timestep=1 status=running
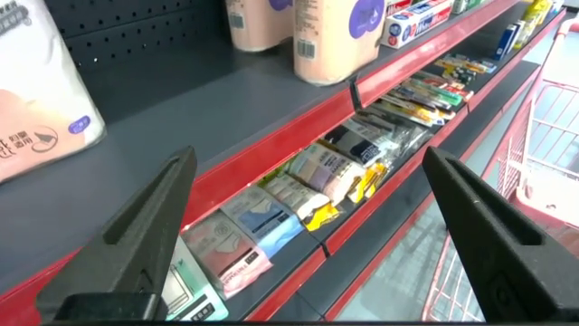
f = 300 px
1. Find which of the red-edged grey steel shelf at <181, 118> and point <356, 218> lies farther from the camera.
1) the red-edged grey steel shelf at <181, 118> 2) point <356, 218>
2) point <356, 218>
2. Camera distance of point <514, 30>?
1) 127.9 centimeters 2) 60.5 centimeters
1) 127.9 centimeters
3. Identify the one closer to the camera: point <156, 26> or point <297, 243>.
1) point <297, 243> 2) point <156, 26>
2) point <156, 26>
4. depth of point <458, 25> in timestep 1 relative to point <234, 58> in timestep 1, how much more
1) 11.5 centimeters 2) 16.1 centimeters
1) 11.5 centimeters
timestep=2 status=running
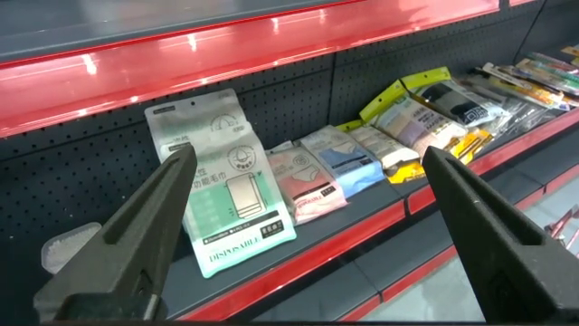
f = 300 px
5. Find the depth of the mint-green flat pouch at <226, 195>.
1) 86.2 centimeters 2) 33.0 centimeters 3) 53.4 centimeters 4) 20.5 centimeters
3) 53.4 centimeters
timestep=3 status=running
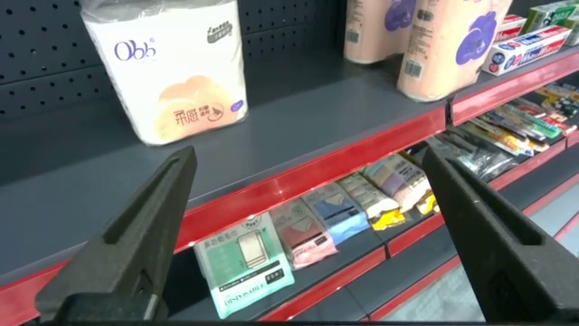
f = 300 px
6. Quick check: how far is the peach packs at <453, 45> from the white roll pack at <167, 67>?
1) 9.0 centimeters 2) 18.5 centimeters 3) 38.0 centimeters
3) 38.0 centimeters
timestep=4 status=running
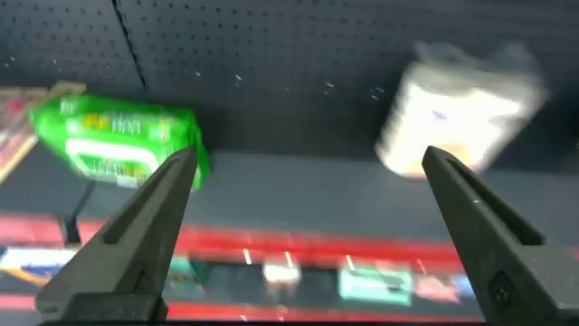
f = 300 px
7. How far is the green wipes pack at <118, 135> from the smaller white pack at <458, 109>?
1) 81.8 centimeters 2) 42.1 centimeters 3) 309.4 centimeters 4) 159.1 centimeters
2) 42.1 centimeters
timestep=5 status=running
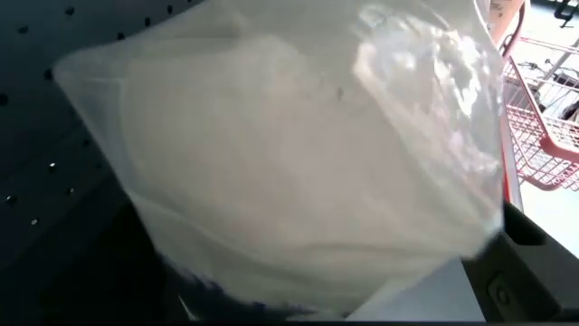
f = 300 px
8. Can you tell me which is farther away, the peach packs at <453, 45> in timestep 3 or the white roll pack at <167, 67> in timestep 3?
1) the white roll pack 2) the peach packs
2) the peach packs
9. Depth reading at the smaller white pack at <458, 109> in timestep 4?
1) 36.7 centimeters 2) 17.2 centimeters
1) 36.7 centimeters
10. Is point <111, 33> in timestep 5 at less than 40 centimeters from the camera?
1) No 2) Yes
2) Yes
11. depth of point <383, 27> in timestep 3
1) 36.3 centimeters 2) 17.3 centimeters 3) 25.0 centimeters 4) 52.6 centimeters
4) 52.6 centimeters
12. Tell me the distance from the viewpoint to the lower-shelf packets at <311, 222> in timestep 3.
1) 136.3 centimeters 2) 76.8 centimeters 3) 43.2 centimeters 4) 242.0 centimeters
2) 76.8 centimeters
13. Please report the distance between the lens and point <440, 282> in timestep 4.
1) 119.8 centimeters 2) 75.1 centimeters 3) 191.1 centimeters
2) 75.1 centimeters
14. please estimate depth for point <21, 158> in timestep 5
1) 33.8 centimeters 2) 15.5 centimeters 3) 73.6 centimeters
2) 15.5 centimeters
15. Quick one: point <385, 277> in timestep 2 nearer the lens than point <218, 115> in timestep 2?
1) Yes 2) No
2) No
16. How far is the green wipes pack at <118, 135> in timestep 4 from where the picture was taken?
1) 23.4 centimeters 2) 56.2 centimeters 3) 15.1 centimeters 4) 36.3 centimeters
4) 36.3 centimeters
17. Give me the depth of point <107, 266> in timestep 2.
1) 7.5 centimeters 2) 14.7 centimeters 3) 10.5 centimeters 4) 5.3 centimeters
1) 7.5 centimeters
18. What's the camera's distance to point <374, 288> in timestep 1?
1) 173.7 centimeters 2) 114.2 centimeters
2) 114.2 centimeters
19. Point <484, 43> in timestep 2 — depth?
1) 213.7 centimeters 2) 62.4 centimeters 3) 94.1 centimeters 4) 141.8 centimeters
3) 94.1 centimeters
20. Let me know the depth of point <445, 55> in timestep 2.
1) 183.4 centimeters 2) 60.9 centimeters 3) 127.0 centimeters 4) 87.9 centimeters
4) 87.9 centimeters
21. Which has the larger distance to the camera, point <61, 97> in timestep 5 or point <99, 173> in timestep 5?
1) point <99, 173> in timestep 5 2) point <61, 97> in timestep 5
1) point <99, 173> in timestep 5
